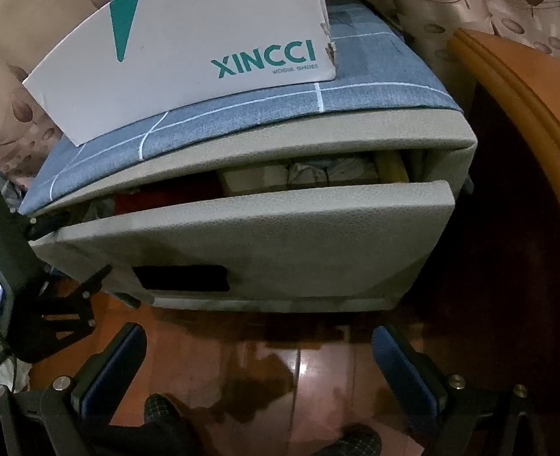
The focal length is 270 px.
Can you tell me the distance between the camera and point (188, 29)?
0.139 m

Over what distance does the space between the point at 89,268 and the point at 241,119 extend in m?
0.250

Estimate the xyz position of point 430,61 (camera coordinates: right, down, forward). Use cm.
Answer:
(20.3, -22.3, 26.7)

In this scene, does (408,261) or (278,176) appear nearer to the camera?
(408,261)

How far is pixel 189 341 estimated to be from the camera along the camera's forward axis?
0.551 m

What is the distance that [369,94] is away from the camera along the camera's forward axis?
143mm

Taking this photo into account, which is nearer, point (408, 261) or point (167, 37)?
point (167, 37)

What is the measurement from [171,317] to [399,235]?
0.592 meters

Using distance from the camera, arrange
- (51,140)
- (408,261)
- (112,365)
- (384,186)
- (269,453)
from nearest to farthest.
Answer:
(112,365) < (384,186) < (408,261) < (269,453) < (51,140)

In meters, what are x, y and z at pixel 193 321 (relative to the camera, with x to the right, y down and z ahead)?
(-0.199, 0.215, 0.577)

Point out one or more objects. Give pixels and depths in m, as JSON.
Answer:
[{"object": "white shoe box lid", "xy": [195, 50], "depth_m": 0.153}, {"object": "grey fabric storage cabinet", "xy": [427, 155], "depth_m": 0.166}, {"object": "dark slot handle", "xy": [184, 278], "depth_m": 0.237}, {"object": "wood floor", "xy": [305, 365], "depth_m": 0.476}, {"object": "blue checked cloth", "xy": [370, 98], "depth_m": 0.142}]

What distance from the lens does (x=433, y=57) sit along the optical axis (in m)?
0.260

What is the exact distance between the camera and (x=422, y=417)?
0.061 m

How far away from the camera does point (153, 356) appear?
0.545 meters

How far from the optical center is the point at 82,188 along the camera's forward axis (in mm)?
185

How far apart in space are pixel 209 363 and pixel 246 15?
0.587 meters

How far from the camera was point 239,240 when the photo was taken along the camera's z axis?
177mm

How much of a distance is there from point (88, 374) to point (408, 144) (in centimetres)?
17.7
